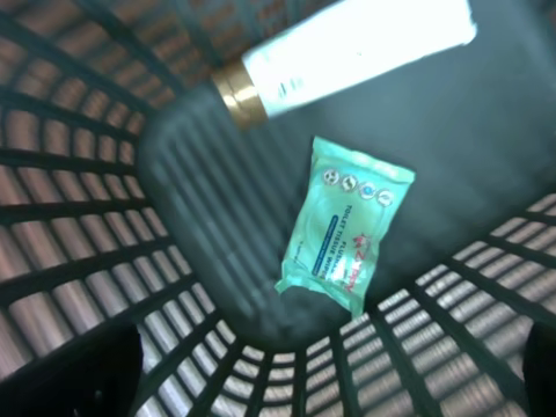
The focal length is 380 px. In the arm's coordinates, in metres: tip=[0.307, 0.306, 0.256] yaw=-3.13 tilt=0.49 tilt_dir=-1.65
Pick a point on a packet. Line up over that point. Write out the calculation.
Packet: pixel (359, 184)
Spot straight below the gripper: (312, 259)
Error right in the picture: about 0.037 m
Error up in the picture: about 0.060 m
Picture right, in the arm's axes = (cos(yaw), sin(yaw)) = (cos(-3.13), sin(-3.13)) = (-1.000, -0.012)
Picture up, in the arm's axes = (-sin(yaw), cos(yaw)) = (0.012, -1.000)
Move = error right * picture right + error up * picture up = 0.037 * (-1.000, -0.012) + 0.060 * (0.012, -1.000) = (-0.036, -0.060) m
Goal = tip + move = (0.307, 0.306) + (-0.036, -0.060) = (0.271, 0.246) m
Distance to move = sqrt((-0.036)^2 + (-0.060)^2) = 0.070 m
Lined up before moving (within 0.02 m)? 0.070 >= 0.02, so no
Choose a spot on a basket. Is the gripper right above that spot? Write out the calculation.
Basket: pixel (83, 260)
Spot straight below the gripper: (312, 259)
Error right in the picture: about -0.125 m
Error up in the picture: about 0.007 m
Picture right, in the arm's axes = (cos(yaw), sin(yaw)) = (cos(-3.13), sin(-3.13)) = (-1.000, -0.012)
Picture up, in the arm's axes = (-sin(yaw), cos(yaw)) = (0.012, -1.000)
Move = error right * picture right + error up * picture up = -0.125 * (-1.000, -0.012) + 0.007 * (0.012, -1.000) = (0.125, -0.005) m
Goal = tip + move = (0.307, 0.306) + (0.125, -0.005) = (0.432, 0.301) m
Distance to move = sqrt(0.125^2 + (-0.005)^2) = 0.125 m
Lined up (within 0.02 m)? 0.125 >= 0.02, so no
